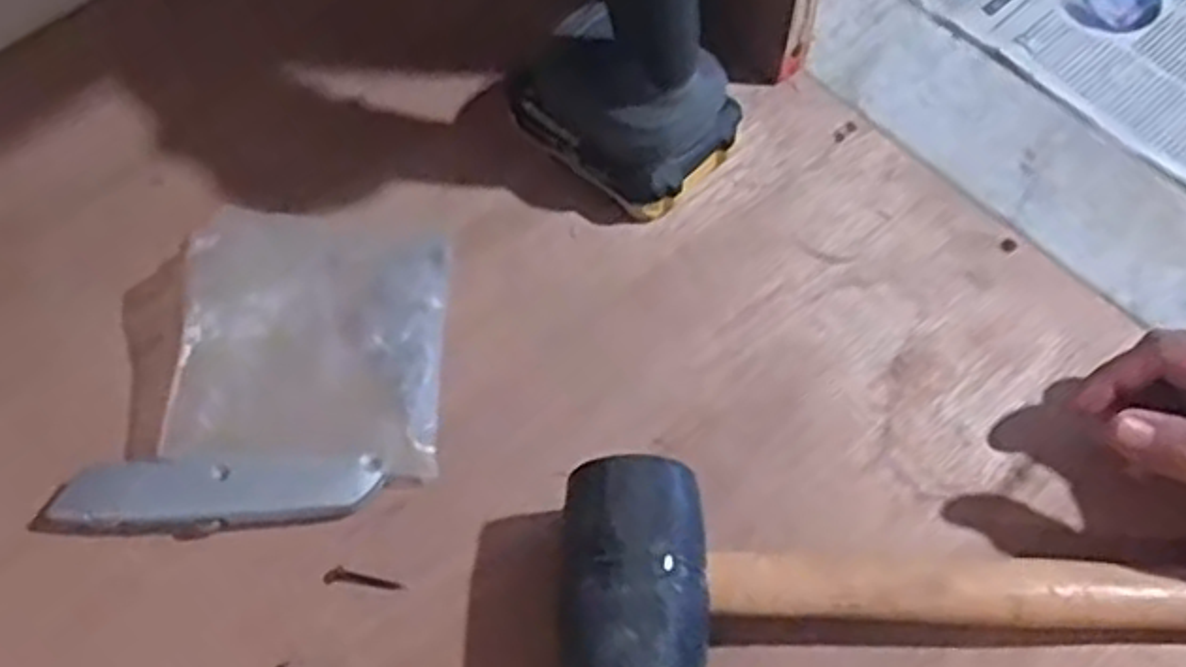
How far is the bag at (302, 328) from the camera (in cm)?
51.6
